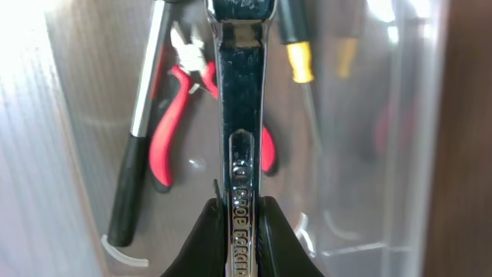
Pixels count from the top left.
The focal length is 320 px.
<question>Compared with panning left, does panning the camera right carry less or more chance of the dark tool handle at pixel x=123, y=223 blocking the middle of the view?</question>
<answer>less</answer>
<question>If someone blew on the dark tool handle from the side facing the middle of the photo, which way would it drift in the image, left or right?</question>
<answer>left</answer>
